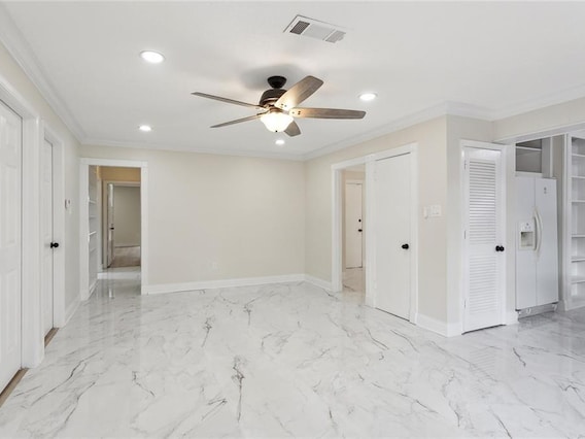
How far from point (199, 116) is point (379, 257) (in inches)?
113

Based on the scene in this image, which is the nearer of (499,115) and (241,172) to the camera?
(499,115)

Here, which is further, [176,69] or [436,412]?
[176,69]

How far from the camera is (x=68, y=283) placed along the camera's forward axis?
13.0 feet

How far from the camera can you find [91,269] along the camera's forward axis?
5.74m

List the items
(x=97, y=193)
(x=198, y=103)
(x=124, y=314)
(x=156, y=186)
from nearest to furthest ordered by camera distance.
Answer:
(x=198, y=103), (x=124, y=314), (x=156, y=186), (x=97, y=193)

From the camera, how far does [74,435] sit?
185 centimetres

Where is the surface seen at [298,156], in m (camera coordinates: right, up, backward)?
(0.10, 1.17, -6.21)

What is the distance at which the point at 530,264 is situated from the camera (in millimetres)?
4223

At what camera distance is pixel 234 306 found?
4563 millimetres

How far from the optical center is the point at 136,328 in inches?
143

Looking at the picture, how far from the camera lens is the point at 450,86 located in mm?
3036

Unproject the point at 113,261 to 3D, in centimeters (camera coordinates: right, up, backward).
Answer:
(-473, -110, -867)

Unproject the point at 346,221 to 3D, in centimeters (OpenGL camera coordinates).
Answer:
(121, -3, -755)

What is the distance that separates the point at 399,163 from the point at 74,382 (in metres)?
3.90

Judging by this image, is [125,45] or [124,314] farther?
[124,314]

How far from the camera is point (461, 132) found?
364cm

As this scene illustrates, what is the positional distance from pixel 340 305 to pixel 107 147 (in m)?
4.18

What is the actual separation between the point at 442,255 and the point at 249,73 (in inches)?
104

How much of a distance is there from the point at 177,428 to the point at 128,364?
1073mm

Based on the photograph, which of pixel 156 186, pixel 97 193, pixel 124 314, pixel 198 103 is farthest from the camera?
pixel 97 193

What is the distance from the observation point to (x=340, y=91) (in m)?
3.11

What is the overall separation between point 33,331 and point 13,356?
0.21 metres
